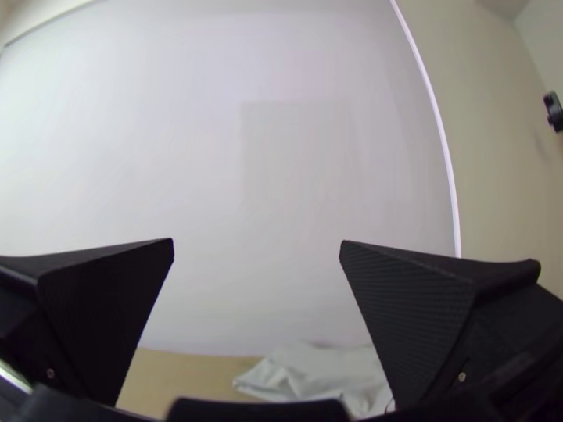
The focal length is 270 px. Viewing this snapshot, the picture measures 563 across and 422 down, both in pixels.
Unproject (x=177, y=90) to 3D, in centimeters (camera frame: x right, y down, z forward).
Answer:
(-27.5, -32.0, 62.8)

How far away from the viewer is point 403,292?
0.07 meters

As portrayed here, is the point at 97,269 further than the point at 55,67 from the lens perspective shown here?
No

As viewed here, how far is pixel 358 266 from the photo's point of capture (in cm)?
9.4

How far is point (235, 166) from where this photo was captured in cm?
61.7

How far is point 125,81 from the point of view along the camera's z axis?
622 mm

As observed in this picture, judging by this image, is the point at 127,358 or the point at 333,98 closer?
the point at 127,358

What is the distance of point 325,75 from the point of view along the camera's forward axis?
657 mm

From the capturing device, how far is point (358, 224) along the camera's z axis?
24.49 inches

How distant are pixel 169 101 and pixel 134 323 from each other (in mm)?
687

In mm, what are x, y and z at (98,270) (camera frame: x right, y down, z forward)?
(-47, 17, 57)

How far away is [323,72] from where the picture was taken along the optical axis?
2.157ft

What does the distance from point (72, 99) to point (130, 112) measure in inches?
10.27

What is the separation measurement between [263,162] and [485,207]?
0.68 meters

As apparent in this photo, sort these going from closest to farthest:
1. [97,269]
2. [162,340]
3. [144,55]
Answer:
[97,269] < [162,340] < [144,55]

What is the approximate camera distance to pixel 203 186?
1.991 ft

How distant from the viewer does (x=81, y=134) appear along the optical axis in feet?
1.96

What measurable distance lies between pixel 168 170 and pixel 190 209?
0.370ft

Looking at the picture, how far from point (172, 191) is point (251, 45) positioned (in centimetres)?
46.2

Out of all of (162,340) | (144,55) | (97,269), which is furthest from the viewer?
(144,55)

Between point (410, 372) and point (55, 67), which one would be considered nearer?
point (410, 372)

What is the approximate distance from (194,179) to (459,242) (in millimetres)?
725

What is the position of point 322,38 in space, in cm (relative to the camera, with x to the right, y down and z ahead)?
(13.3, -50.3, 67.0)
